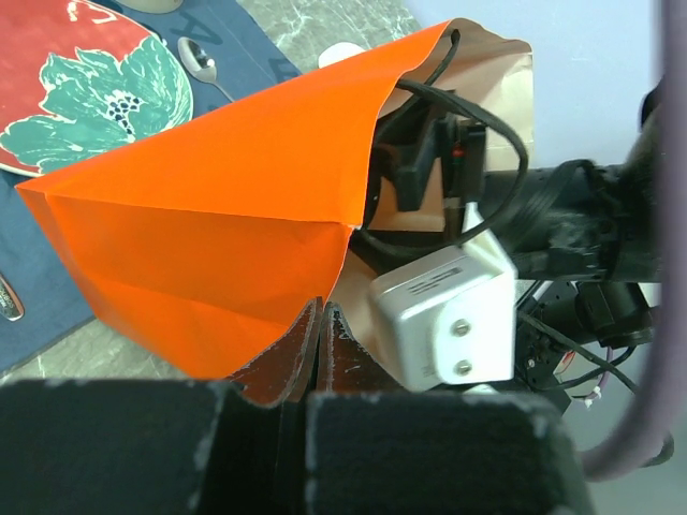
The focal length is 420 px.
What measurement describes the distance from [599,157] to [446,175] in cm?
62.8

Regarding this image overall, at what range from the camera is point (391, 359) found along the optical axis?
5.91 inches

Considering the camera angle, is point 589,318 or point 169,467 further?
point 589,318

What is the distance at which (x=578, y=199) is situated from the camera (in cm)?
18.5

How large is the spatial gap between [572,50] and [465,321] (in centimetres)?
69.9

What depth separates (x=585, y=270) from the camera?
191 mm

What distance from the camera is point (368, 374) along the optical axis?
0.08 metres

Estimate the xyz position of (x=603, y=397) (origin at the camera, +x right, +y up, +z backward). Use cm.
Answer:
(35.5, -18.7, -56.4)

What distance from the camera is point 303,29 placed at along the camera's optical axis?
599 mm

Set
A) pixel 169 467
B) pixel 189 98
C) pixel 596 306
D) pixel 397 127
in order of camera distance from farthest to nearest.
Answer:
pixel 596 306
pixel 189 98
pixel 397 127
pixel 169 467

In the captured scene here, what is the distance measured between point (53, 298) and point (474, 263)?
0.33 metres

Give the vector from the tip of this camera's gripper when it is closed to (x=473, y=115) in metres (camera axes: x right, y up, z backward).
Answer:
(0.068, 0.086, -0.048)

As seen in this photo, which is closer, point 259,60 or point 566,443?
point 566,443

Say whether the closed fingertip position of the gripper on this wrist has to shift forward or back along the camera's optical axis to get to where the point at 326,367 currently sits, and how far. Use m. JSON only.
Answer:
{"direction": "back", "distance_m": 0.062}

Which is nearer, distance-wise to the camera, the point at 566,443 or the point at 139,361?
the point at 566,443

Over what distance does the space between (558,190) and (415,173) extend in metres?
0.07

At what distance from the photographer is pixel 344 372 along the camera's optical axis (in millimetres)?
84

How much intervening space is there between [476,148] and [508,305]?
97 mm

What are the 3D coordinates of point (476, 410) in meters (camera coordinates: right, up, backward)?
(0.010, -0.012, -0.032)

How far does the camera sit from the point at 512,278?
0.450ft

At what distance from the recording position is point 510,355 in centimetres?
15.0

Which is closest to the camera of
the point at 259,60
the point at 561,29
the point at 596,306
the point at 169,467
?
the point at 169,467

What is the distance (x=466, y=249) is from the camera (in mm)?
155

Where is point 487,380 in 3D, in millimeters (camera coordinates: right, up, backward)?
(52, -43, -150)

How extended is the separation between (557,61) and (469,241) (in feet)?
2.21

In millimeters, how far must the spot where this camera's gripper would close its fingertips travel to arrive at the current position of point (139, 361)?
252

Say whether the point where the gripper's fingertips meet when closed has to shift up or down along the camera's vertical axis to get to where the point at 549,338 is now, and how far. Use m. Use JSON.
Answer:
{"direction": "down", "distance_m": 0.084}
